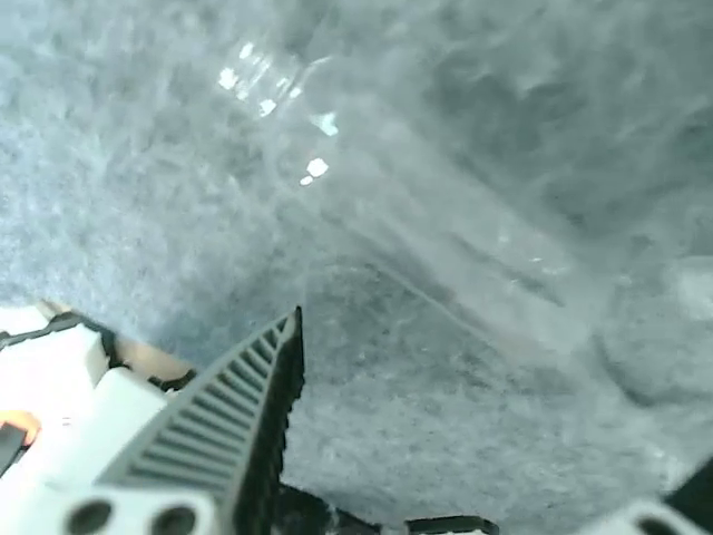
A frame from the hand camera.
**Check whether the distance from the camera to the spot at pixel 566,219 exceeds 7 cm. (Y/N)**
Y

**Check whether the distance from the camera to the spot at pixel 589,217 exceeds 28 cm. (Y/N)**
N

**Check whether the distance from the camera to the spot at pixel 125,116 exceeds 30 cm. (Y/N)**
N

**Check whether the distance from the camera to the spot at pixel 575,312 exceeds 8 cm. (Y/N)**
Y

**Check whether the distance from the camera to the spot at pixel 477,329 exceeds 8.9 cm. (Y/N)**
Y

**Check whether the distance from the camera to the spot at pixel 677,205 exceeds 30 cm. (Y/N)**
N

